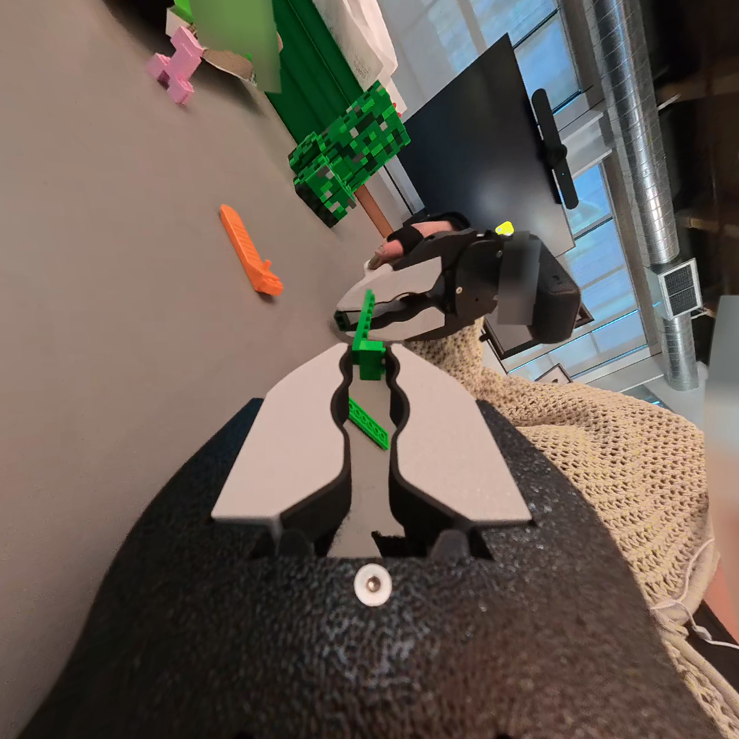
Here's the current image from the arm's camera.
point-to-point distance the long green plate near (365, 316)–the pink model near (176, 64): 24.4 cm.
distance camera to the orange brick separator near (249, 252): 20.9 cm.
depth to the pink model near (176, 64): 22.3 cm.
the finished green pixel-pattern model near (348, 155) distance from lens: 39.0 cm.
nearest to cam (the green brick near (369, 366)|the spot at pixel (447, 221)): The green brick near (369, 366).
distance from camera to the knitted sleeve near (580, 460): 29.1 cm.
